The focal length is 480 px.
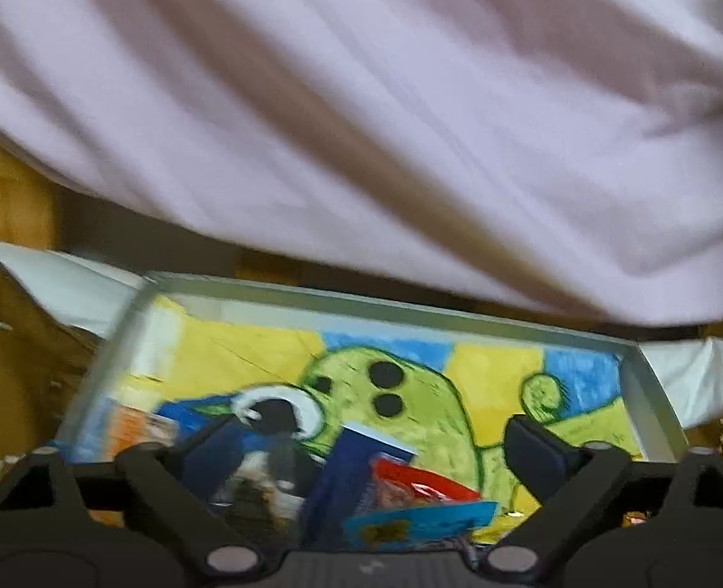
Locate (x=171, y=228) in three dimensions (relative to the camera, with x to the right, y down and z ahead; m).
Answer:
(-0.129, -0.045, 0.305)

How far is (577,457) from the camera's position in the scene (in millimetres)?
100

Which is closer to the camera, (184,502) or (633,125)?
(184,502)

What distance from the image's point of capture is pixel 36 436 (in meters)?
0.19

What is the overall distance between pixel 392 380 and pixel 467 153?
0.483 feet

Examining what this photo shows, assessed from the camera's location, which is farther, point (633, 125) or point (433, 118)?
point (633, 125)

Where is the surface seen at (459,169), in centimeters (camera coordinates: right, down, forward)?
(5.7, -7.3, 26.7)

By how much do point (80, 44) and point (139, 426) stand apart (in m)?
0.22

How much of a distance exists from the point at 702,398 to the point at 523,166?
24.6cm

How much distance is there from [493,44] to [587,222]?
0.464 feet

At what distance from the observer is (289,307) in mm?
312

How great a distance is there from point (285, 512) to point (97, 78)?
25.8 centimetres

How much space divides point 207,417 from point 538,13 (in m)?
0.33

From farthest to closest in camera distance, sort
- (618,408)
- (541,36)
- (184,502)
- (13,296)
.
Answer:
(618,408), (541,36), (13,296), (184,502)

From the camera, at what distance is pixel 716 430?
0.910ft

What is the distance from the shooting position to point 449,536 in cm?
18.4

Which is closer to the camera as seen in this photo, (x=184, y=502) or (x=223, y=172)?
(x=184, y=502)

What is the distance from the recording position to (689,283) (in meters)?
0.35

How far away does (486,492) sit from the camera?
24.2cm

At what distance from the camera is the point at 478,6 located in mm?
266

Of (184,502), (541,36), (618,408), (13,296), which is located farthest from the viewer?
(618,408)

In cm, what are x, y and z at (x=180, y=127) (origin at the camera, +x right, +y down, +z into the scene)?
(-10.5, -9.7, 25.0)

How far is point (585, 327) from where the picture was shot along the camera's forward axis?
34.6 centimetres
